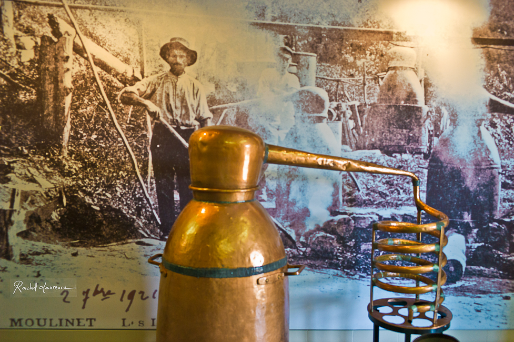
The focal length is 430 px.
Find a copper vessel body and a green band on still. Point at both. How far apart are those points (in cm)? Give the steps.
Copper vessel body: at (226, 293), depth: about 160.8 cm
Green band on still: at (223, 270), depth: about 161.0 cm
Difference across the image: about 8.6 cm
Depth difference = 161.0 - 160.8 = 0.2 cm
Distance = sqrt(difference across the image^2 + depth difference^2) = sqrt(8.6^2 + 0.2^2) = 8.6 cm
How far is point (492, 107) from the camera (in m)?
2.167
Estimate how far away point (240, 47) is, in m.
2.159
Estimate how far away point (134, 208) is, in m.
2.194
